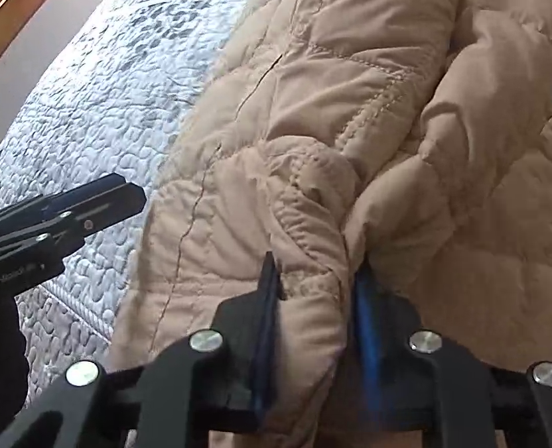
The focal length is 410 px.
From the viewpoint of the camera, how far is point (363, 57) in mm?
127

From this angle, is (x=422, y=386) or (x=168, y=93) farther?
(x=168, y=93)

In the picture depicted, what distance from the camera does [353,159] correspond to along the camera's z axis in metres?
0.117

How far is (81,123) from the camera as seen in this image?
543mm

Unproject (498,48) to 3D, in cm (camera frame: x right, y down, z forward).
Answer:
(7.8, -6.0, 11.8)

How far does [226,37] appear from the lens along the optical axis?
0.471 meters

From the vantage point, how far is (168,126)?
1.436 ft

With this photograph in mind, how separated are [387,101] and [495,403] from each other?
93 mm

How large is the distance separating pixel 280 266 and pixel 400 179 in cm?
4.2

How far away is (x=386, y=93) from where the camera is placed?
12.1 cm

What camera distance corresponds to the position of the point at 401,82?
0.121 m

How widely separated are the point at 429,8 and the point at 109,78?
0.556 meters

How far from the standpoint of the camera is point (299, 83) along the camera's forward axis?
0.441 feet

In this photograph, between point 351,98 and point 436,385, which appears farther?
point 351,98

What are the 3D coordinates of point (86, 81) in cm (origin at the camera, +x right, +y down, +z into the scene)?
(-32.2, -22.5, 60.0)

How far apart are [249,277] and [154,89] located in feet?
1.425

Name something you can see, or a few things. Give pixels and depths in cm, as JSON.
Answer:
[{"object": "quilted beige jacket", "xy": [381, 105], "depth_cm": 12.0}]

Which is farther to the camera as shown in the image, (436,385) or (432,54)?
(432,54)
